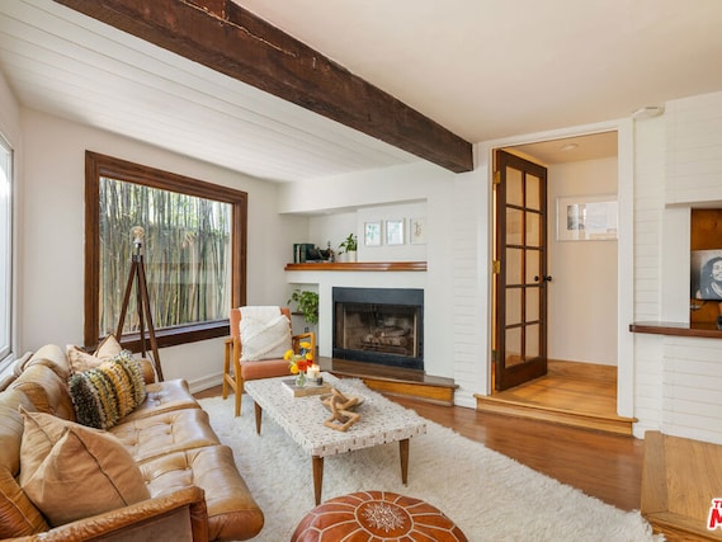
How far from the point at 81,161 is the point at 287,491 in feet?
9.50

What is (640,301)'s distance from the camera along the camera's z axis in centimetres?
309

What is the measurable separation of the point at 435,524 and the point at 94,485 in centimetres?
109

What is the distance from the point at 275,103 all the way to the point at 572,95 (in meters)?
1.96

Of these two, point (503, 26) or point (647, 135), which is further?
point (647, 135)

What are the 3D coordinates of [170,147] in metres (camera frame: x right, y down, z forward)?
(-1.74, -1.12, 3.78)

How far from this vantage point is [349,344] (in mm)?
4868

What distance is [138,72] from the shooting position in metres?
2.34

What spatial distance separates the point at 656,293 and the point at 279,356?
3.04 metres

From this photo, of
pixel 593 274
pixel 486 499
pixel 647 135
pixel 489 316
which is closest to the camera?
pixel 486 499

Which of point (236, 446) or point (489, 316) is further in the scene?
point (489, 316)

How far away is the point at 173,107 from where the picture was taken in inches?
111

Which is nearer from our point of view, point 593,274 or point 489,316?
point 489,316

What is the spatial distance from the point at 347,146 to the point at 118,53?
1965 mm

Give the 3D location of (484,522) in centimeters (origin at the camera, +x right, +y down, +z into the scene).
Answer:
(59, 120, 198)

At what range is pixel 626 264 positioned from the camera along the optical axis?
10.2ft

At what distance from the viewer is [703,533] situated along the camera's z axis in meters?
1.85

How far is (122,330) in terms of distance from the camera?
3538 millimetres

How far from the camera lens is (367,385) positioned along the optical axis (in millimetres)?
4156

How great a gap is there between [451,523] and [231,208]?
4.10 meters

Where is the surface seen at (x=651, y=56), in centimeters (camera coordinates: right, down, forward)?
(155, -114, 220)

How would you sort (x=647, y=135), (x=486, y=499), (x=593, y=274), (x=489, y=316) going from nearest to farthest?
(x=486, y=499)
(x=647, y=135)
(x=489, y=316)
(x=593, y=274)

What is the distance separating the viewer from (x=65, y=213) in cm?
315
